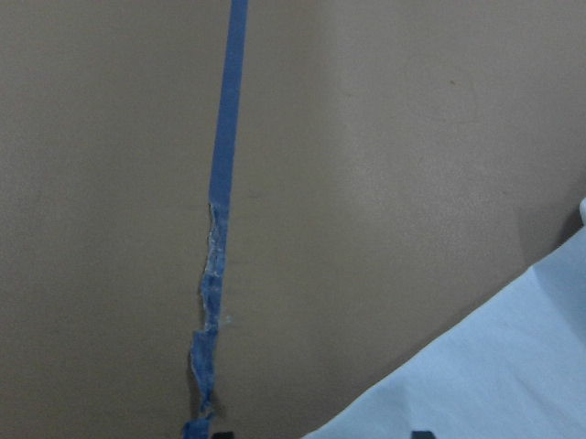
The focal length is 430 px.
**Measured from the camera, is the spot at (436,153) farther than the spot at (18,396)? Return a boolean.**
True

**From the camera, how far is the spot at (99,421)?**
153 mm

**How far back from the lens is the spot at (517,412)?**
163 mm

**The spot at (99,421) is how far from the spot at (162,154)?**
117 mm

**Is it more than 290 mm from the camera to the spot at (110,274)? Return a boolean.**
False

